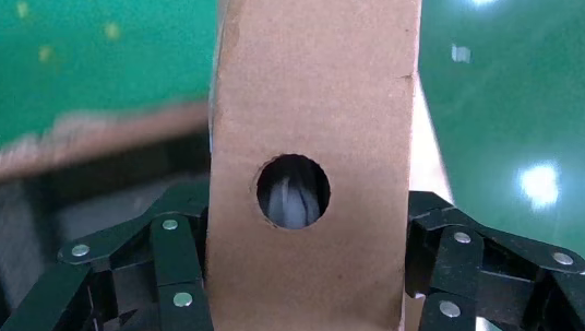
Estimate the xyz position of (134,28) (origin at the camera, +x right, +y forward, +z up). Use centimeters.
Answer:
(-17.7, 51.8, 15.3)

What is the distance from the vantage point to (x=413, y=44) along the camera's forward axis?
117mm

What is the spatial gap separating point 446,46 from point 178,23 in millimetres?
324

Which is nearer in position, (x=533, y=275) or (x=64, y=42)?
(x=533, y=275)

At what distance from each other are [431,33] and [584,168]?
0.282 m

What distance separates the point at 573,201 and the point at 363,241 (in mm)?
640

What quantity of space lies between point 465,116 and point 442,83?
0.051 meters

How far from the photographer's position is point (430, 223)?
0.125 metres

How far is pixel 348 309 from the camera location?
4.68 inches

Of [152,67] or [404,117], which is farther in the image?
[152,67]

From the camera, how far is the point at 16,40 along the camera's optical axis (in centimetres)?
48.5

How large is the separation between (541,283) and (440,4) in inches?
21.37

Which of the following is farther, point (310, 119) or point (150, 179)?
point (150, 179)

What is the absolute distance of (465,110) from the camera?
60.3 cm

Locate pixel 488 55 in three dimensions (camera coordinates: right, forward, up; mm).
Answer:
(243, 608, 138)

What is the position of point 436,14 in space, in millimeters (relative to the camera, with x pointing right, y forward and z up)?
(173, 586, 183)

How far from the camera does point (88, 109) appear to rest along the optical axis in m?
0.508

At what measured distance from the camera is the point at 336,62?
11.7 centimetres

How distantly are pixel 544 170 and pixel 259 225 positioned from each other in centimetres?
61.7

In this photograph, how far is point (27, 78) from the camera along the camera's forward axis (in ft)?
1.606

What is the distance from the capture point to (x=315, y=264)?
0.119 metres
